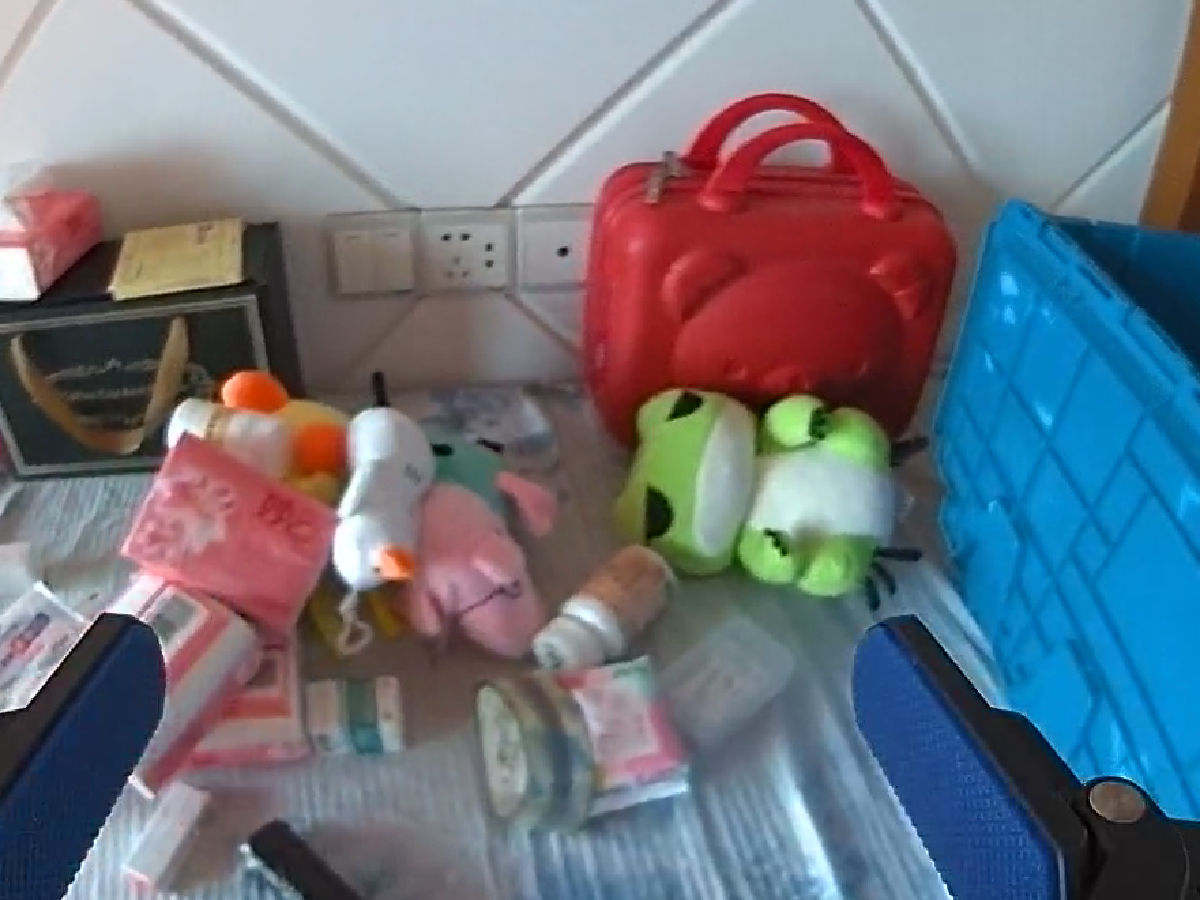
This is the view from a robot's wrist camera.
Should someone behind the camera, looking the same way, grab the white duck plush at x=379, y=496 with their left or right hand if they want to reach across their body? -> right
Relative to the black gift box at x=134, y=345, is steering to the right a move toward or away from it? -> away from
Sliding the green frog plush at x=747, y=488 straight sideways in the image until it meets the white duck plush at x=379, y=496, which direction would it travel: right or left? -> left
